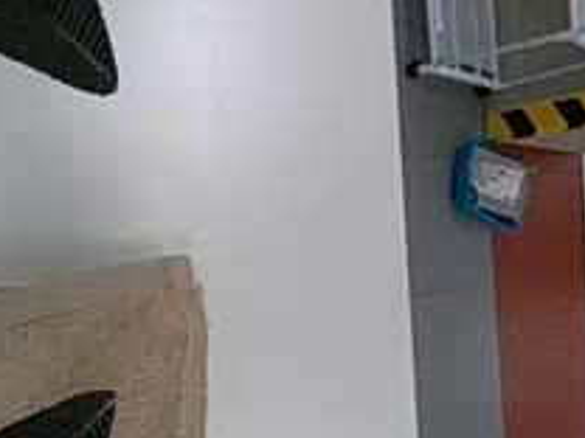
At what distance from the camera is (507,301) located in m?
2.09

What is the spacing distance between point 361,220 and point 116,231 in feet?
0.54

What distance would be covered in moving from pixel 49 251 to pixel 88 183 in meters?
0.04

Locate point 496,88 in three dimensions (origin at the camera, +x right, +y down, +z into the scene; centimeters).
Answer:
(67.1, -43.1, 196.0)

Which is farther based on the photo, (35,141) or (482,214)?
(482,214)

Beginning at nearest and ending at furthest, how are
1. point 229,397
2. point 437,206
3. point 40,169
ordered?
point 40,169, point 229,397, point 437,206

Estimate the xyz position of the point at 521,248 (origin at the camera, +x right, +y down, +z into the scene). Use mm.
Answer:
(852, 109, 2188)

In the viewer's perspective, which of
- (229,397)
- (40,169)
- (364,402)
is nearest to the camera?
(40,169)

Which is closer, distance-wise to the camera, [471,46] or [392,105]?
[392,105]

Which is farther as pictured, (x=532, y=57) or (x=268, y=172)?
(x=532, y=57)

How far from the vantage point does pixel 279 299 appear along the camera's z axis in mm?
352

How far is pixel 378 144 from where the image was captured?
41.5cm

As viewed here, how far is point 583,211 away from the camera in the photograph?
102.63 inches

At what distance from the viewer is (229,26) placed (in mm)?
345

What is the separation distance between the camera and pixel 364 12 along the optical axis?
0.42 metres

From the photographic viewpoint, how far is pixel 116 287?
0.27 m

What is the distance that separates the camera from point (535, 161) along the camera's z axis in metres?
2.33

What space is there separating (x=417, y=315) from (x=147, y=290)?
1.52 m

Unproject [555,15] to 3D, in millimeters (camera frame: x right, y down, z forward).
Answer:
(820, -637, 1843)

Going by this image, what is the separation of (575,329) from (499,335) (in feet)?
2.19

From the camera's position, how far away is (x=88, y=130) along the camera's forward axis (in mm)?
290

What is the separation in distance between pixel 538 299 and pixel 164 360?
87.82 inches

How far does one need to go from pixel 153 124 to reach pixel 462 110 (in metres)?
1.79
